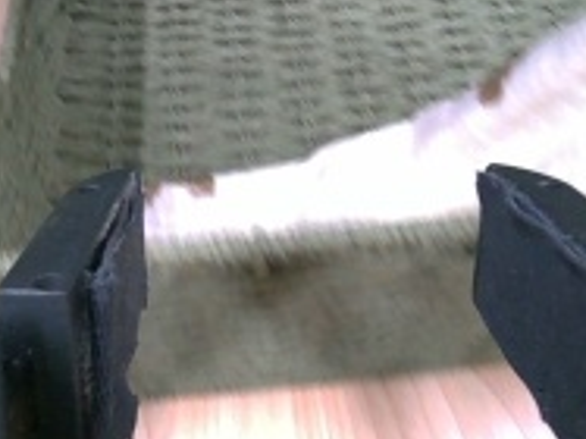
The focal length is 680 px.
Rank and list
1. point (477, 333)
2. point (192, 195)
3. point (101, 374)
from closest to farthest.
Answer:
point (101, 374) < point (477, 333) < point (192, 195)

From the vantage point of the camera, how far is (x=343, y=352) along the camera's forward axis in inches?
8.87

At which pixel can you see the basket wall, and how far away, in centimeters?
(343, 296), 18.2 centimeters

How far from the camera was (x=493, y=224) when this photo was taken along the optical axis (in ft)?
0.320

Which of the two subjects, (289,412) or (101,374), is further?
(289,412)

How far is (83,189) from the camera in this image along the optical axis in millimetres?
95

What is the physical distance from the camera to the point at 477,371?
25.8 cm

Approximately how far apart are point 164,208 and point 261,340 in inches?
3.66

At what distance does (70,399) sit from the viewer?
0.237ft

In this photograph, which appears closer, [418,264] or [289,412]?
[418,264]

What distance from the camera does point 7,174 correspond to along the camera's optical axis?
223mm

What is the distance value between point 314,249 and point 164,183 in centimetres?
14.3

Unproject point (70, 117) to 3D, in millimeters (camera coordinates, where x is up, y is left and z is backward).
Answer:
(46, 99, -296)

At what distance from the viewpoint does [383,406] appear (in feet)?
0.828

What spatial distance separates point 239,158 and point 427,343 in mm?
113

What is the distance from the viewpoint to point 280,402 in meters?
0.252

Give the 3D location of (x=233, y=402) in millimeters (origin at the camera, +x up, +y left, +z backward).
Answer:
(-66, 22, -251)

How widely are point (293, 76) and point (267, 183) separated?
0.058 meters
